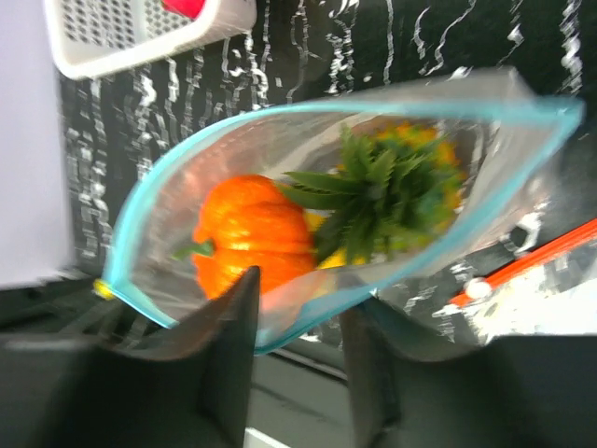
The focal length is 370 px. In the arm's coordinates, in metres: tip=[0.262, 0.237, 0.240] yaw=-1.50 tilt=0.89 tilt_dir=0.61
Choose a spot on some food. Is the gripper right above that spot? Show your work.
Food: at (249, 226)
Going straight down, the gripper lands at: (297, 275)
Offset right in the image ≈ -0.014 m
Offset up in the image ≈ 0.021 m
Image right, in the arm's axes = (cos(yaw), sin(yaw)) = (cos(-1.50), sin(-1.50)) = (0.071, -0.997)
Image up, in the arm's axes = (-sin(yaw), cos(yaw)) = (0.997, 0.071)
Move = offset right * image right + offset up * image up = -0.014 * (0.071, -0.997) + 0.021 * (0.997, 0.071) = (0.020, 0.015) m
Target = tip + move = (0.262, 0.237) + (0.020, 0.015) = (0.282, 0.252) m
Distance to move = sqrt(0.020^2 + 0.015^2) = 0.025 m
Lined up (within 0.02 m)? 0.025 >= 0.02, so no
